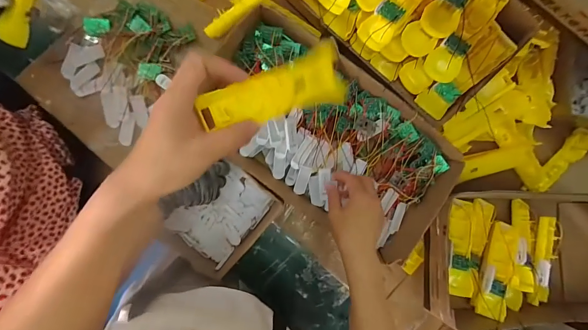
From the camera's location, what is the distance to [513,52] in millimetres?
475

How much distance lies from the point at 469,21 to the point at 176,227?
55.8 cm

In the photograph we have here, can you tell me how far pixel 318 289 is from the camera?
1.942 ft

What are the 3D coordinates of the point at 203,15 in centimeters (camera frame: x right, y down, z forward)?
(-15.5, -25.7, 55.4)

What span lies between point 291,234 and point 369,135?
0.227 m

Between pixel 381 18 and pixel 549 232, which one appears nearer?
pixel 381 18

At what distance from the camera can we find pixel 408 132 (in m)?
0.530

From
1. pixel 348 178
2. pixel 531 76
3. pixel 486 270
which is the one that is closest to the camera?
pixel 348 178

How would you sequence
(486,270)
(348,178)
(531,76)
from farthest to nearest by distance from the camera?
1. (531,76)
2. (486,270)
3. (348,178)

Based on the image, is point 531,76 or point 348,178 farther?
point 531,76

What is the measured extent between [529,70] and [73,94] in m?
0.815

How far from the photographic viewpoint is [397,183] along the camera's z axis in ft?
1.766

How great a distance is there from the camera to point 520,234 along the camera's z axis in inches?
21.65

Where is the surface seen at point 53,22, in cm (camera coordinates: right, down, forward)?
(-39.7, -23.5, 53.5)

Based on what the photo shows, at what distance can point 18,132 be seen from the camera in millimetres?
514

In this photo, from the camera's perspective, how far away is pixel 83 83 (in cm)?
53.3

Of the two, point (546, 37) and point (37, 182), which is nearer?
point (37, 182)

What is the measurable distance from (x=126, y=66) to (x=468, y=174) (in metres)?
0.617

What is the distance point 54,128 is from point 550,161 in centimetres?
94.0

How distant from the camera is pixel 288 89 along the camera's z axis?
32.7 centimetres

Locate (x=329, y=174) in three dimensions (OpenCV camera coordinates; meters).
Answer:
(0.060, 0.016, 0.529)

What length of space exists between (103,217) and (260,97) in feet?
0.556

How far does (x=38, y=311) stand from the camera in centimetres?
25.5
